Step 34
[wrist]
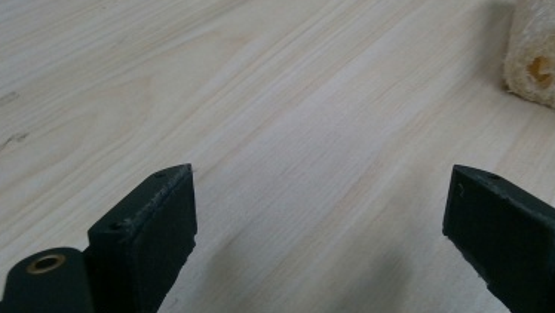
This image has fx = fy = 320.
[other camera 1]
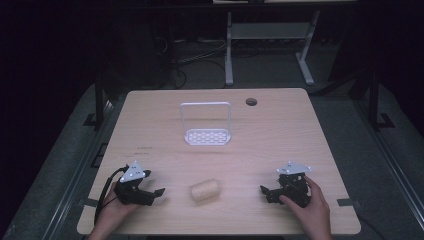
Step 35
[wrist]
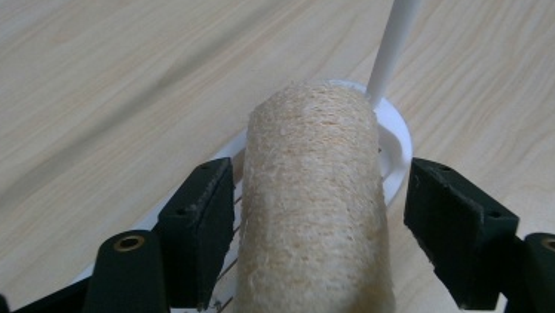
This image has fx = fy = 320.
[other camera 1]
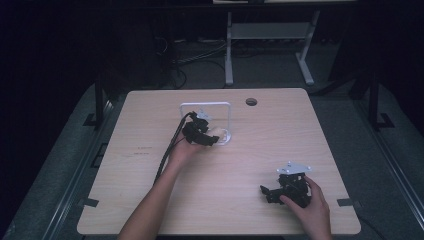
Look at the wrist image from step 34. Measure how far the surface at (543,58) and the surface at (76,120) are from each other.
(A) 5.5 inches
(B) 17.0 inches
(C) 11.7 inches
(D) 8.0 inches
D
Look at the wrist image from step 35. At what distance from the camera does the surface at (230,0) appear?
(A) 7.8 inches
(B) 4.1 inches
A
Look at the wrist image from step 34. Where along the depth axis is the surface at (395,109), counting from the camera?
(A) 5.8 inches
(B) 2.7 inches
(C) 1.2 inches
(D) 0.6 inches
A
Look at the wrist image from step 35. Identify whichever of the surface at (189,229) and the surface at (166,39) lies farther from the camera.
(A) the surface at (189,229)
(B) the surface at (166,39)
B
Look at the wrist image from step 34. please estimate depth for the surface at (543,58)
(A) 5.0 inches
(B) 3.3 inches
A
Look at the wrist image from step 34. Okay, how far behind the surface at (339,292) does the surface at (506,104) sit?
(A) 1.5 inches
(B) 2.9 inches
A
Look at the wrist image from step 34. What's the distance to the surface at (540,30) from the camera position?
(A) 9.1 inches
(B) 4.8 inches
B
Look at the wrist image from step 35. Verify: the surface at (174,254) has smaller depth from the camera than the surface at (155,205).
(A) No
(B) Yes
B
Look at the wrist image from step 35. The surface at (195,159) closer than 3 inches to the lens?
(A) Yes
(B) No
B
